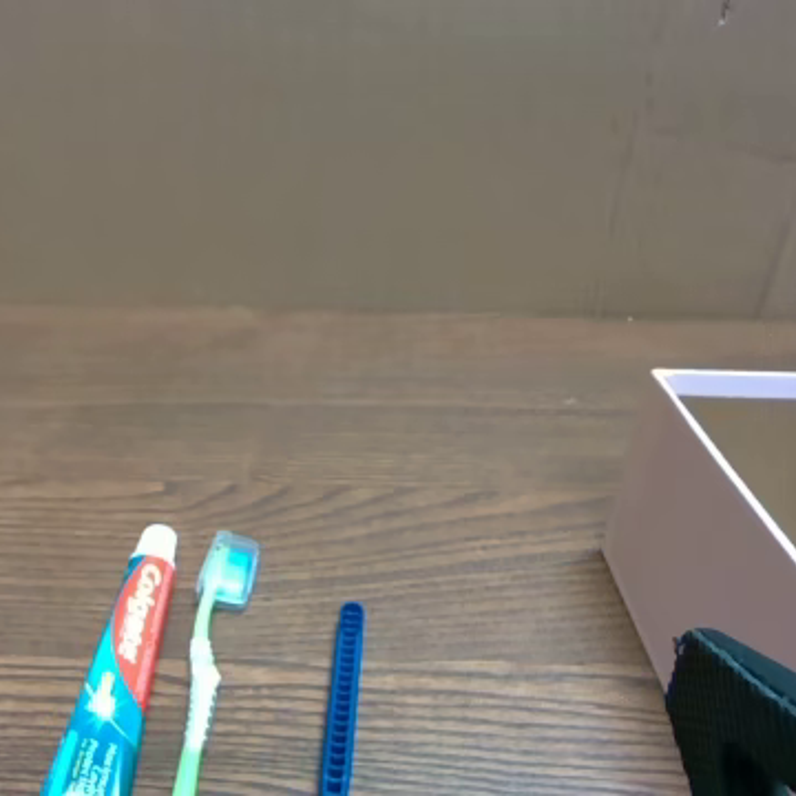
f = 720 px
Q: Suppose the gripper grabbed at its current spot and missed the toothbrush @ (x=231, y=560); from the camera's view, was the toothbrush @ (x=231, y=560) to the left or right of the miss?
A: Left.
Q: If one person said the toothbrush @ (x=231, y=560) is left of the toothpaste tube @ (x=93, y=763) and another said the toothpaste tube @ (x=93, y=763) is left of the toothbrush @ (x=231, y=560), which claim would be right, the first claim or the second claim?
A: The second claim.
